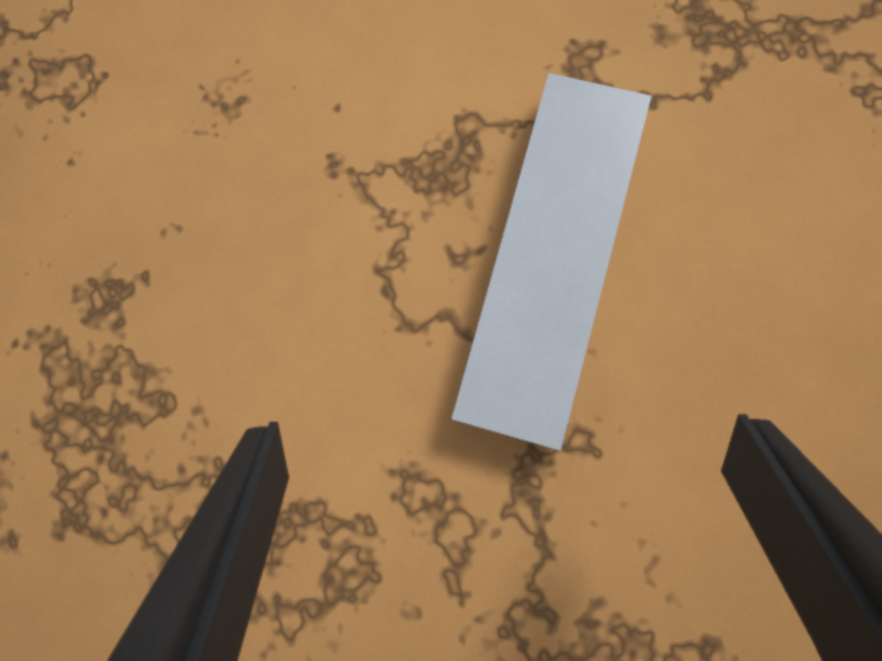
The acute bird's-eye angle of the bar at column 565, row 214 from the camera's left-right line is 74 degrees.
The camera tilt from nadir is 9 degrees.
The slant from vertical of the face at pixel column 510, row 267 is 90 degrees.
